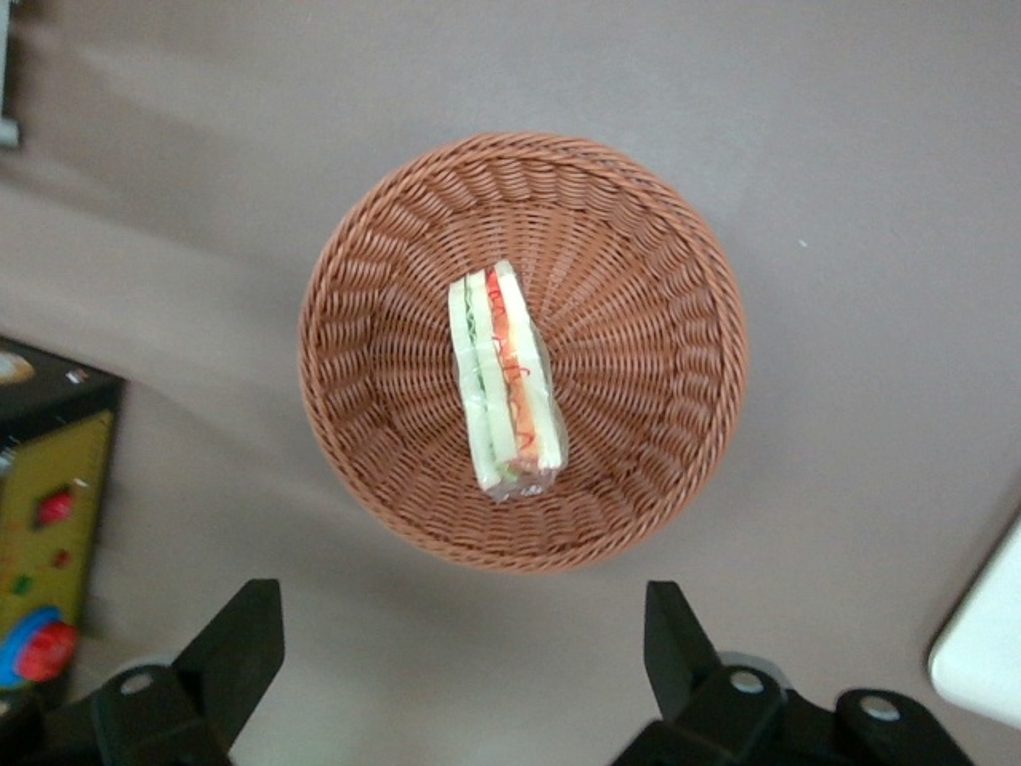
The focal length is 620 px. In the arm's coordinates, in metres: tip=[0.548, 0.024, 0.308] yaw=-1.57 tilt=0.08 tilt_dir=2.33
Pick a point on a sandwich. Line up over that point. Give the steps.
Sandwich: pixel (508, 383)
Spot straight below the gripper: (513, 404)
Offset right in the picture ~ -0.003 m
Offset up in the picture ~ 0.010 m
Picture right, in the arm's axes = (cos(yaw), sin(yaw)) = (cos(-1.57), sin(-1.57)) = (0.001, -1.000)
Picture up, in the arm's axes = (-sin(yaw), cos(yaw)) = (1.000, 0.001)
Move = offset right * picture right + offset up * picture up = -0.003 * (0.001, -1.000) + 0.010 * (1.000, 0.001) = (0.010, 0.003) m
Target = tip + move = (0.548, 0.024) + (0.010, 0.003) = (0.558, 0.027) m
Distance to move = sqrt(0.010**2 + 0.003**2) = 0.010 m
Lined up already (within 0.02 m)? 0.010 < 0.02, so yes
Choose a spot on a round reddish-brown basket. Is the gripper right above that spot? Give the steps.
Round reddish-brown basket: pixel (367, 288)
Spot straight below the gripper: (513, 404)
Offset right in the picture ~ -0.105 m
Offset up in the picture ~ 0.063 m
Picture right, in the arm's axes = (cos(yaw), sin(yaw)) = (cos(-1.57), sin(-1.57)) = (0.001, -1.000)
Picture up, in the arm's axes = (-sin(yaw), cos(yaw)) = (1.000, 0.001)
Move = offset right * picture right + offset up * picture up = -0.105 * (0.001, -1.000) + 0.063 * (1.000, 0.001) = (0.063, 0.105) m
Target = tip + move = (0.548, 0.024) + (0.063, 0.105) = (0.611, 0.129) m
Distance to move = sqrt(0.063**2 + 0.105**2) = 0.122 m
Lined up (within 0.02 m)? 0.122 >= 0.02, so no
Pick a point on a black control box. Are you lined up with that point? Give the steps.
Black control box: pixel (50, 527)
Spot straight below the gripper: (513, 404)
Offset right in the picture ~ -0.335 m
Offset up in the picture ~ -0.102 m
Picture right, in the arm's axes = (cos(yaw), sin(yaw)) = (cos(-1.57), sin(-1.57)) = (0.001, -1.000)
Picture up, in the arm's axes = (-sin(yaw), cos(yaw)) = (1.000, 0.001)
Move = offset right * picture right + offset up * picture up = -0.335 * (0.001, -1.000) + (-0.102) * (1.000, 0.001) = (-0.102, 0.335) m
Target = tip + move = (0.548, 0.024) + (-0.102, 0.335) = (0.446, 0.359) m
Distance to move = sqrt((-0.102)**2 + 0.335**2) = 0.350 m
Lined up (within 0.02 m)? 0.350 >= 0.02, so no
